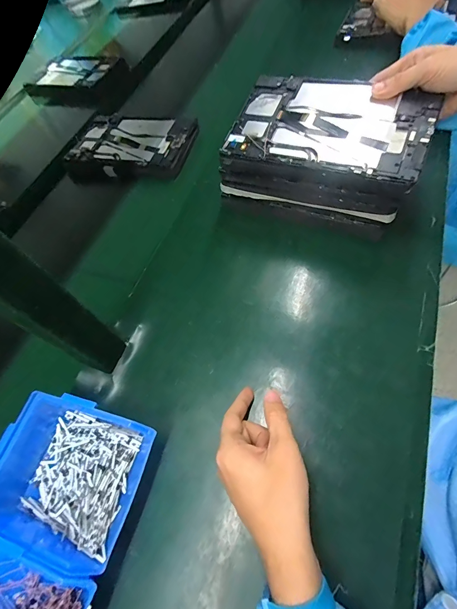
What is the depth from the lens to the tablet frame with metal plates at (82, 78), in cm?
83.1
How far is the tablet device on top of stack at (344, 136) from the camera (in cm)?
39.6
